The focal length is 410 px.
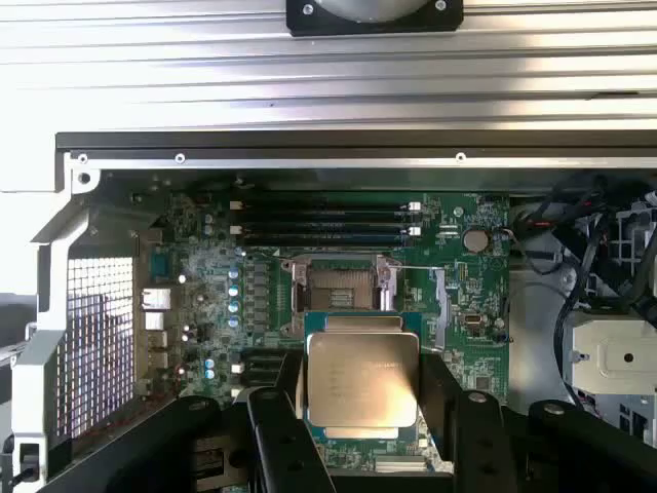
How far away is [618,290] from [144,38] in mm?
452

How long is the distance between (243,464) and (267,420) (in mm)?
18

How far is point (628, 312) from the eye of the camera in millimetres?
272

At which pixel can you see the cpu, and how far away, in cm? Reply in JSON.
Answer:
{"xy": [362, 382], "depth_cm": 13.7}

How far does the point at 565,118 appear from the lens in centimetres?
36.2

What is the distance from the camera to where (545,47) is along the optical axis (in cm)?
36.1

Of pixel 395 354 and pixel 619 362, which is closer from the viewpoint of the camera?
pixel 395 354

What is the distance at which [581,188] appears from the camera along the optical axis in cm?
31.9

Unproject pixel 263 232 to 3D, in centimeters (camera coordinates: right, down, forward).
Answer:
(-5.6, -1.6, 34.8)

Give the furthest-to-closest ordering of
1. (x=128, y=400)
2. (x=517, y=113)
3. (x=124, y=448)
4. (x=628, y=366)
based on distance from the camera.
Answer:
(x=517, y=113) → (x=128, y=400) → (x=628, y=366) → (x=124, y=448)

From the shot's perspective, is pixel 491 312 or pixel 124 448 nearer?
pixel 124 448

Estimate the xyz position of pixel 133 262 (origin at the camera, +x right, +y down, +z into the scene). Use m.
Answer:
(-0.153, 0.009, 0.318)

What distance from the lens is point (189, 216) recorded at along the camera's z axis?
0.353 meters

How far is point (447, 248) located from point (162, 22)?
1.102ft

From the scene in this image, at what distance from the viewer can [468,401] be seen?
10.2 centimetres

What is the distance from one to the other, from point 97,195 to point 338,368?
0.550ft

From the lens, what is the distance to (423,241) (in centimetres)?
34.4

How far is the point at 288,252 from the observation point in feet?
1.145
